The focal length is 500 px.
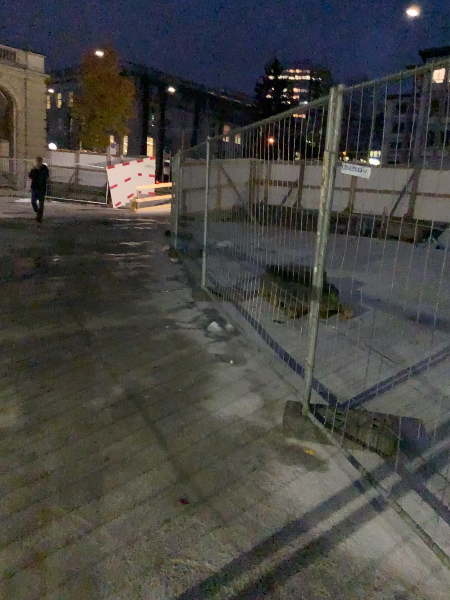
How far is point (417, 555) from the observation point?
6.74 ft

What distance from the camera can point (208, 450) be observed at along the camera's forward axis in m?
2.78

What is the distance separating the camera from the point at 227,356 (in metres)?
4.23

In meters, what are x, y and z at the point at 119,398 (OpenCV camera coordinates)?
(-0.70, 0.70, 3.34)

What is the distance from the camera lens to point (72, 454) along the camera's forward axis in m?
2.65

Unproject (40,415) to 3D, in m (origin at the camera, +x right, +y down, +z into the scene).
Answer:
(-1.14, 0.75, 3.07)

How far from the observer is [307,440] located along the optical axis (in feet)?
9.58

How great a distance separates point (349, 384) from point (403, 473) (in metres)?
1.19

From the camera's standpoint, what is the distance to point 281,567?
1.98m

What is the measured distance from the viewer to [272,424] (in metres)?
3.12

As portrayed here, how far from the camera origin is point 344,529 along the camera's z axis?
7.21 feet

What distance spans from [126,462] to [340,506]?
1102 millimetres

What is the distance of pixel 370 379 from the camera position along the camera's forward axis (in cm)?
383

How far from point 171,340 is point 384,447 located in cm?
226

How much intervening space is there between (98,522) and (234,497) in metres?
0.64

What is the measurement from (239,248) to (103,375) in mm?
1847

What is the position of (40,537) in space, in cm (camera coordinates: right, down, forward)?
(-76, 101, 206)

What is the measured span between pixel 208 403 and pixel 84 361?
1189 millimetres
